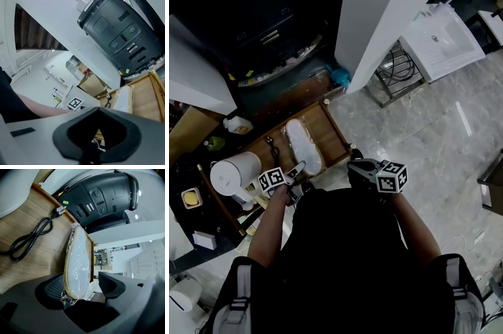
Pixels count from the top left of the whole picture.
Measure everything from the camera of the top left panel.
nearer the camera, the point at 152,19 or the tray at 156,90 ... The tray at 156,90
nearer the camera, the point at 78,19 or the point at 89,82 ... The point at 78,19
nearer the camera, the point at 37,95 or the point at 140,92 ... The point at 140,92
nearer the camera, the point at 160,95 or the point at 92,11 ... The point at 160,95
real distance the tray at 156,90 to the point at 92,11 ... 830 mm
